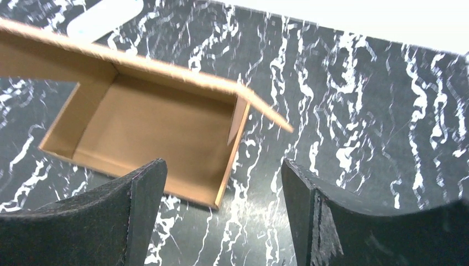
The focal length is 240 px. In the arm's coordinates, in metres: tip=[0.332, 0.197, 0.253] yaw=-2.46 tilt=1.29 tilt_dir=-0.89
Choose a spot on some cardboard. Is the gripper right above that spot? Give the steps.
Cardboard: pixel (147, 111)
Spot straight below the gripper: (226, 209)
Gap right in the image ~ -0.139 m
Gap up in the image ~ 0.167 m
Image right, in the arm's axes = (cos(yaw), sin(yaw)) = (cos(-2.46), sin(-2.46)) = (-0.777, -0.630)
Image up, in the arm's axes = (-sin(yaw), cos(yaw)) = (0.630, -0.777)
Move = gap right * image right + gap up * image up = -0.139 * (-0.777, -0.630) + 0.167 * (0.630, -0.777) = (0.213, -0.042) m
Target = tip + move = (0.332, 0.197) + (0.213, -0.042) = (0.545, 0.155) m
Distance to move = sqrt(0.213**2 + (-0.042)**2) = 0.217 m
Lined up (within 0.02 m)? 0.217 >= 0.02, so no
